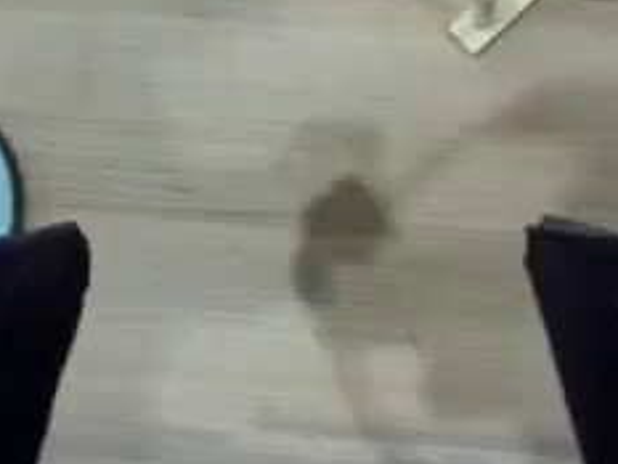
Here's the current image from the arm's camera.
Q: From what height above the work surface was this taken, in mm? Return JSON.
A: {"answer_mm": 424}
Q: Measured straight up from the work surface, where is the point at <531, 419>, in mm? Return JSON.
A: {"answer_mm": 0}
